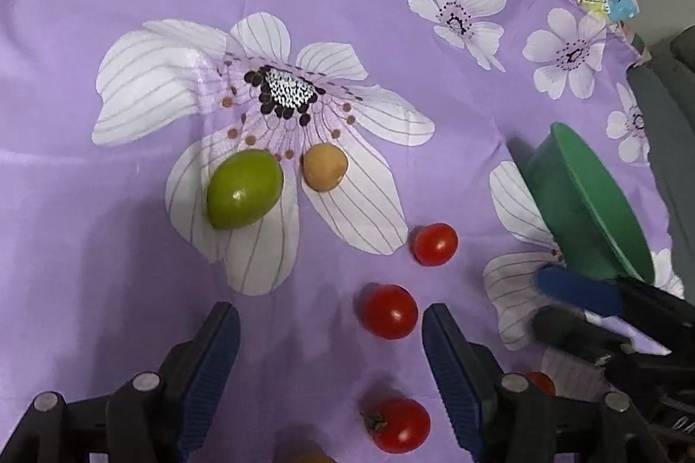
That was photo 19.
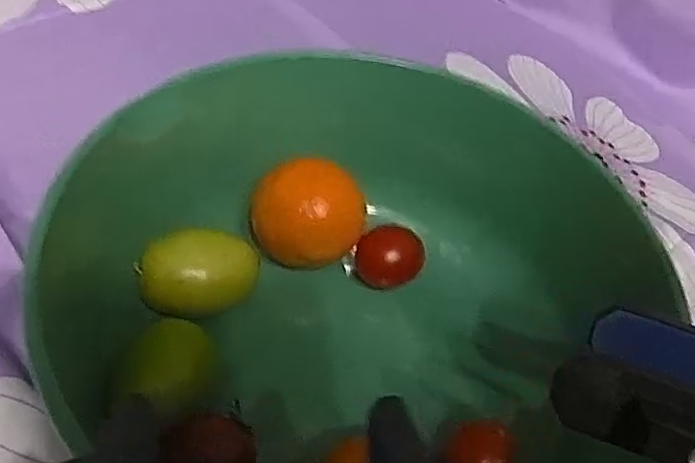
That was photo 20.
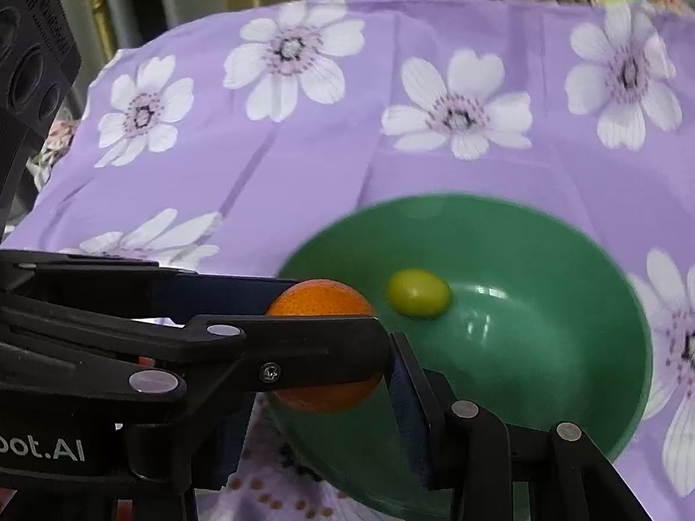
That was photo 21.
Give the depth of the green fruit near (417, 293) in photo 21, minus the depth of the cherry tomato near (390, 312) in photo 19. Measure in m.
0.065 m
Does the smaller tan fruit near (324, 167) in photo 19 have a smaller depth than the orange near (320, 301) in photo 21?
No
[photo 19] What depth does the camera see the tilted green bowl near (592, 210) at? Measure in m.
About 0.243 m
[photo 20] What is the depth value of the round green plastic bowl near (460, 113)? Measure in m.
About 0.230 m
